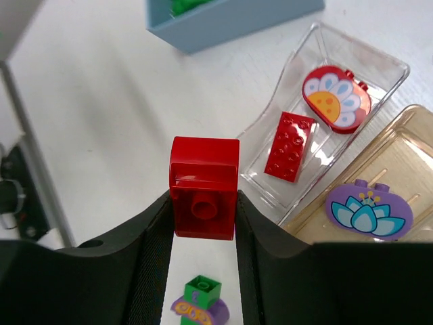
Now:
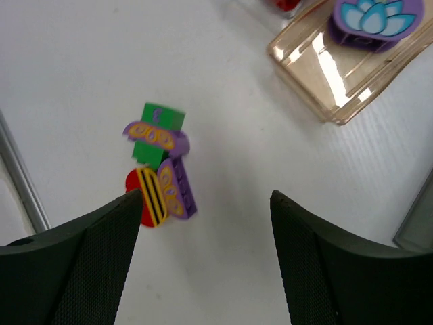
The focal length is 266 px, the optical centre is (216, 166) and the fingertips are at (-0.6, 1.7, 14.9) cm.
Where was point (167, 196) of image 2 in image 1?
out of view
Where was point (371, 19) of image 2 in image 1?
[361, 219]
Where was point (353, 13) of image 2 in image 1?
[343, 212]
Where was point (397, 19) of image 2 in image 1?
[387, 221]
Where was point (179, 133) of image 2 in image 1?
[217, 307]
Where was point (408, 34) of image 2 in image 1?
[401, 235]
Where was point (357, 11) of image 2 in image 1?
[347, 211]
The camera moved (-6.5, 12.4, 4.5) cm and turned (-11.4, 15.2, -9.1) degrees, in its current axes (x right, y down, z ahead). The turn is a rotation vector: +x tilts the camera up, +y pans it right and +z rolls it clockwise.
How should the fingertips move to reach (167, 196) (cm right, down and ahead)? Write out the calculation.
Match in image 1: out of view, so can't triangulate
Depth by eye: about 26.4 cm
Right of the camera = (x - centre x) * depth / focal length = (167 - 216) * 26.4 / 266 = -4.9 cm
Down from the camera = (y - centre y) * depth / focal length = (196 - 166) * 26.4 / 266 = 3.0 cm
From the fingertips = (right, down, depth) - fingertips = (-4.9, 3.0, 26.4) - (-0.6, 1.7, 14.9) = (-4.3, 1.3, 11.5) cm
Between the fingers? no
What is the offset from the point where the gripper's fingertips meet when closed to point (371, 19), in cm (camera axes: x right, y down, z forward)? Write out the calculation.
Match in image 1: (361, 219)
Lens distortion: small
Without the rotation = (361, 219) rotated by (11.4, -15.2, 9.1) degrees = (272, 177)
Shift in y = 177 - 19 = 158 px
Pixels from centre = 177 - 166 = 11 px
Depth = (focal length * move down - pixels from centre * move ahead) / shift = (266 * 12.4 - 11 * 4.5) / 158 = (3298.4 - 49.5) / 158 = 3248.9 / 158 = 20.6 cm
Right of the camera: about 12.1 cm
Down from the camera: about -11.5 cm
From the fingertips = (right, down, depth) - fingertips = (12.1, -11.5, 20.6) - (-0.6, 1.7, 14.9) = (12.7, -13.2, 5.7) cm
Between the fingers? no
